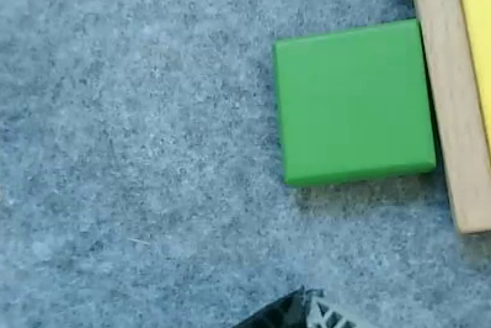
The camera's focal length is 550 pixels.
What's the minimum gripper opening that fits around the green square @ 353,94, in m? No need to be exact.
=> 0.03 meters
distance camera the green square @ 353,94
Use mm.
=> 124 millimeters
